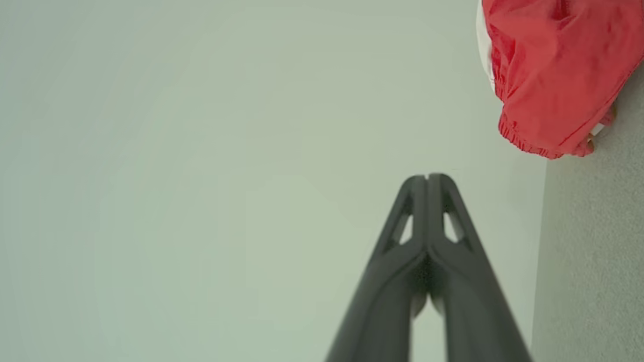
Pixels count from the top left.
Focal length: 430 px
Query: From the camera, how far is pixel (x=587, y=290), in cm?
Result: 28.2
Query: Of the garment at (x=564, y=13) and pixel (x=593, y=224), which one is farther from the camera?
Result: pixel (x=593, y=224)
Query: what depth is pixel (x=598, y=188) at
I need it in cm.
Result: 24.5
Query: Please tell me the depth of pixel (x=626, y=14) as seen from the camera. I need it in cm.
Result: 18.3
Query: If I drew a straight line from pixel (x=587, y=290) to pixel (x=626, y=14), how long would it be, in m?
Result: 0.193
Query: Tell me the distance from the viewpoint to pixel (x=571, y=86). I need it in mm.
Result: 222
